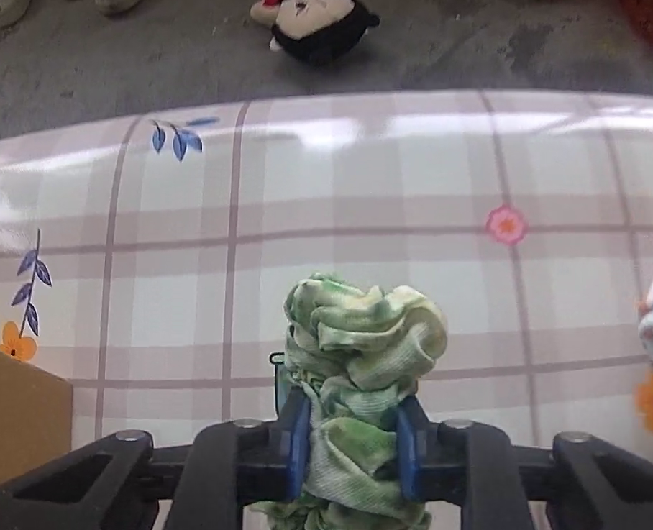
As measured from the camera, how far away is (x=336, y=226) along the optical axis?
0.280 m

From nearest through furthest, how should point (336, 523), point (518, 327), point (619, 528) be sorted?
point (619, 528)
point (336, 523)
point (518, 327)

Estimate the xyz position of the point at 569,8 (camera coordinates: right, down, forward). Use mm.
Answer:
(480, -518, 910)

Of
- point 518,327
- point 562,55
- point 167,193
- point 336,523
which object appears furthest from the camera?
point 562,55

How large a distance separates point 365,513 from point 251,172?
0.216 meters

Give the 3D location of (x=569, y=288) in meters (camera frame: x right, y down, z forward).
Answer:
(0.127, 0.012, 0.260)

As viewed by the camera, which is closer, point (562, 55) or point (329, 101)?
point (329, 101)

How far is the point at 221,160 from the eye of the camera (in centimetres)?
30.0

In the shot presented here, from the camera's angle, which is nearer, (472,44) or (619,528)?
(619,528)

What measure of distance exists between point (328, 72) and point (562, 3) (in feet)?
1.694

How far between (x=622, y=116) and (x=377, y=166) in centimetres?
16.8

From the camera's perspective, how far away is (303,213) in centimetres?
28.3

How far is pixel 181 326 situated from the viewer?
10.49 inches

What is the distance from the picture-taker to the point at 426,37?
88.3cm

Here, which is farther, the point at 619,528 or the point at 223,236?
the point at 223,236

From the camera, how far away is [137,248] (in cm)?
28.4

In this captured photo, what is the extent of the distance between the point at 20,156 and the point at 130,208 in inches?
4.21

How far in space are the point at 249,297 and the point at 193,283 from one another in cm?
3.2

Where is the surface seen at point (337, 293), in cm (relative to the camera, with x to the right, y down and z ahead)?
(0.3, 0.7, 13.5)

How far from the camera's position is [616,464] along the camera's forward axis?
8.0 cm

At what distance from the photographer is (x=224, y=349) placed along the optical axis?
0.260 metres

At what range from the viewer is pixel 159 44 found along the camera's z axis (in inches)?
35.89

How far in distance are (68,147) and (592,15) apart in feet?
3.321
